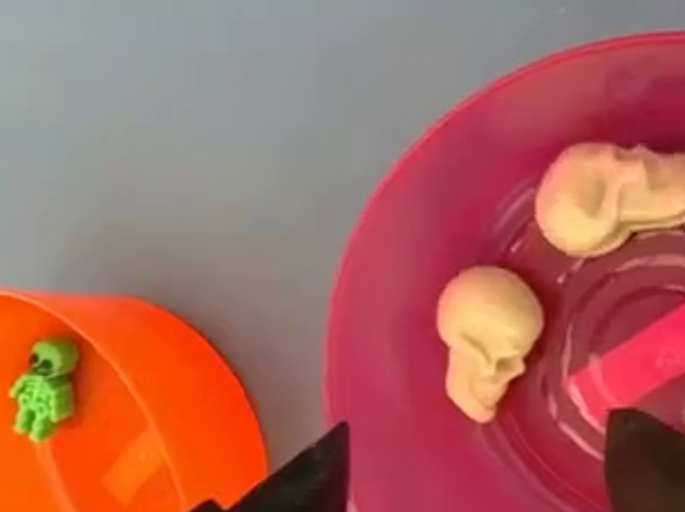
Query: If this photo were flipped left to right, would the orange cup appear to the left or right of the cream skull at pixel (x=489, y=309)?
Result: right
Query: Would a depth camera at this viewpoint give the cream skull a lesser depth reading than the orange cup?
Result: yes
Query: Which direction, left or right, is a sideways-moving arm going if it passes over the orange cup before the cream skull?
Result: right
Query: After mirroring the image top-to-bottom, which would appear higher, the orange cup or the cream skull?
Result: the orange cup
